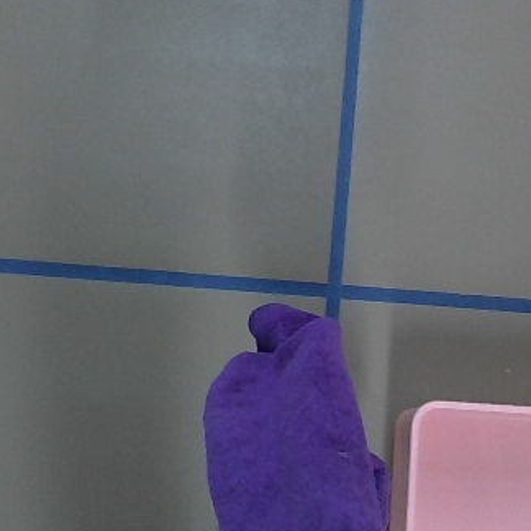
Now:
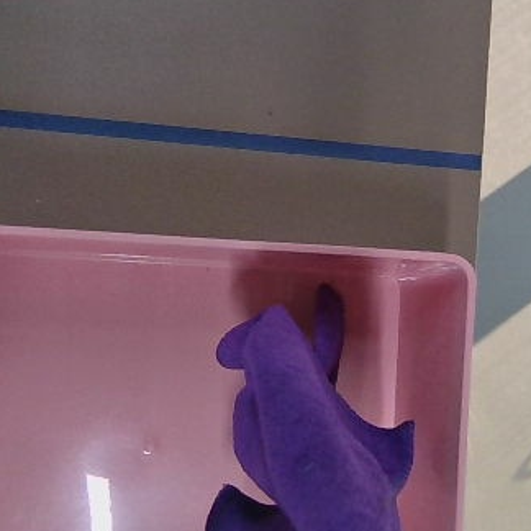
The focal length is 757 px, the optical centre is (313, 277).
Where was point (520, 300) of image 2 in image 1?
out of view
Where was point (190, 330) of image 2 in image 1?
out of view
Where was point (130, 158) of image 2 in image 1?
out of view
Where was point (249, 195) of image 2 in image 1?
out of view
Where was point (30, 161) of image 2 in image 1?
[501, 336]
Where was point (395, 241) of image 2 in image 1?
out of view
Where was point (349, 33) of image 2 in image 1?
out of view
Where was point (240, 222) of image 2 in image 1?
out of view
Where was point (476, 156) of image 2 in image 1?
out of view
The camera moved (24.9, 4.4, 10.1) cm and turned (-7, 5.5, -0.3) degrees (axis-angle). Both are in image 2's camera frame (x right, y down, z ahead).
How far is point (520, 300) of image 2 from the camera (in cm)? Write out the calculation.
In image 1: out of view, so can't triangulate
Estimated depth ≈ 138.3 cm
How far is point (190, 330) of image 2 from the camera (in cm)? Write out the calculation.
In image 1: out of view, so can't triangulate
Estimated depth ≈ 46.3 cm
